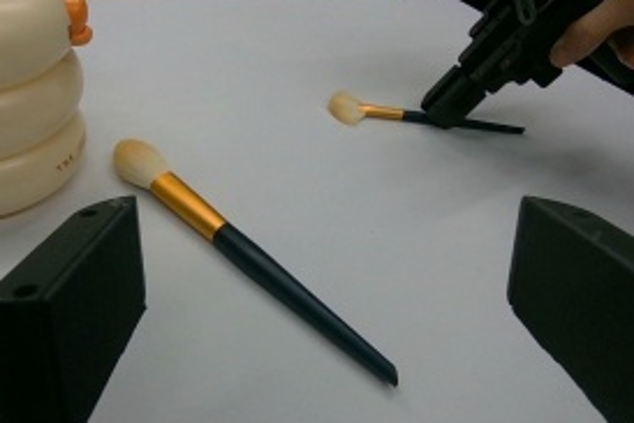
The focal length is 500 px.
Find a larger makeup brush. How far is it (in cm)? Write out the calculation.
Pixel: (142, 169)
Opposite edges: (116, 146), (379, 351)
Span in pixels = √((379 − 116)² + (351 − 146)²) = 333 px
True span ≈ 16.7 cm
Depth = focal length × true span / span in pixels = 500 × 16.7 / 333 = 25.1 cm
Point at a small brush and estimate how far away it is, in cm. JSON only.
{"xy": [345, 107], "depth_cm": 36.8}
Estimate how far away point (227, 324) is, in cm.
21.5
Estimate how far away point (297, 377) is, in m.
0.203
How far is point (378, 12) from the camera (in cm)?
56.2
